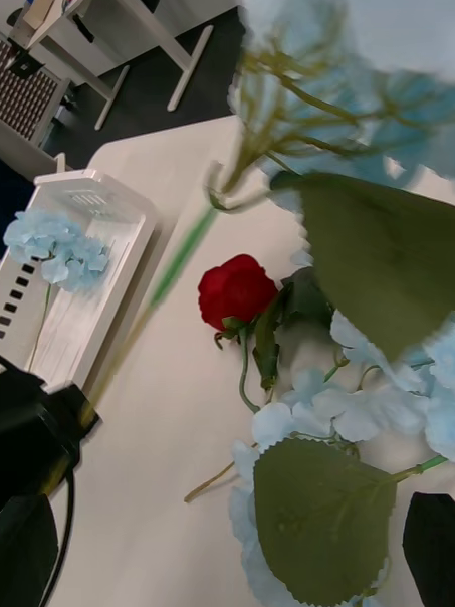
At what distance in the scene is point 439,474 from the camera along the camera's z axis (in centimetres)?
25.1

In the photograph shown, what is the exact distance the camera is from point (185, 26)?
2.631 meters

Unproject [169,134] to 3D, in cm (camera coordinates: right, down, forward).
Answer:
(-10.2, -29.5, 69.1)

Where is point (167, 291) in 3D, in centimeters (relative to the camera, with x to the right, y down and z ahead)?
(-8.0, -1.5, 52.4)

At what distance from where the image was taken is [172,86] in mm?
2619

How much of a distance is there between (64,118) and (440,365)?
15.613 ft

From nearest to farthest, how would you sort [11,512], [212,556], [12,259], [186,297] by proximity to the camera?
[11,512] → [212,556] → [186,297] → [12,259]

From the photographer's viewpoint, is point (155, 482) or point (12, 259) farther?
point (12, 259)

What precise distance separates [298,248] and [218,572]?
0.994ft

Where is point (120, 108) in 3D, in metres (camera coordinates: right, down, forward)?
(-0.860, -1.564, 3.156)

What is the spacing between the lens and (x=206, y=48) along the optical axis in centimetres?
247.3

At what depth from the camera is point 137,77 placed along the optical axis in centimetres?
313.3

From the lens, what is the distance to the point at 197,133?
0.626 meters

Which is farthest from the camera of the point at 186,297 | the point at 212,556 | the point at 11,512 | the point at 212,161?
the point at 212,161

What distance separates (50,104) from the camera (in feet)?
12.861

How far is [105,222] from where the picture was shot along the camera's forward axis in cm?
70.2

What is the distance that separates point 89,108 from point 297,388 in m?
4.120

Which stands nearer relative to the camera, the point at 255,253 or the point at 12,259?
the point at 255,253

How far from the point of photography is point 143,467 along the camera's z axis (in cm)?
43.2

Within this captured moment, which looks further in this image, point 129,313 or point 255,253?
point 129,313

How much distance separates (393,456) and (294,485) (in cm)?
9.1

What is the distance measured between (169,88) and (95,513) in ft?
9.034

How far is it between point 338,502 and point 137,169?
66.2 centimetres
